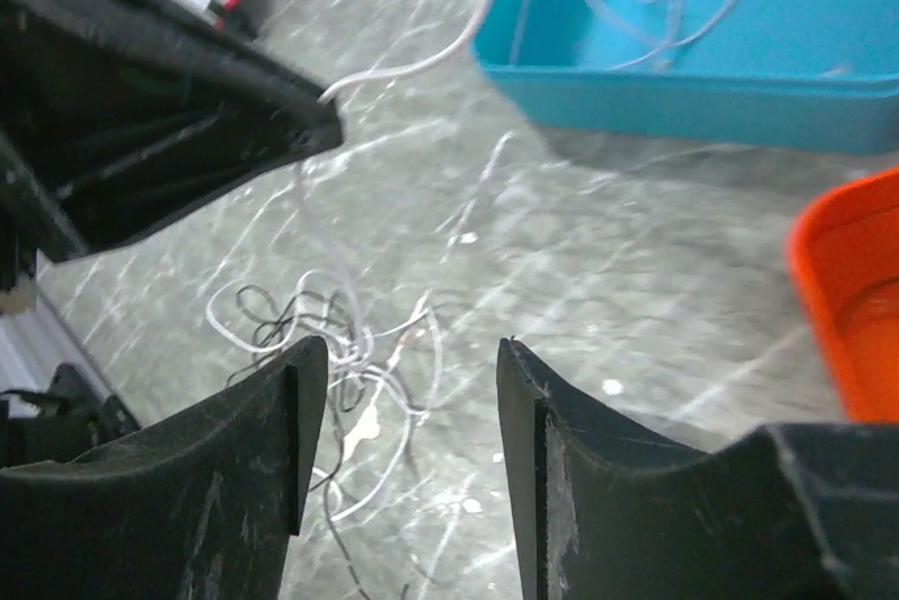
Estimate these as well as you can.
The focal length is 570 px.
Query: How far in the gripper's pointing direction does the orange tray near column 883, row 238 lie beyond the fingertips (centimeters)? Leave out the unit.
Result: 7.0
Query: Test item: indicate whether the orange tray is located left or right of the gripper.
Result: right
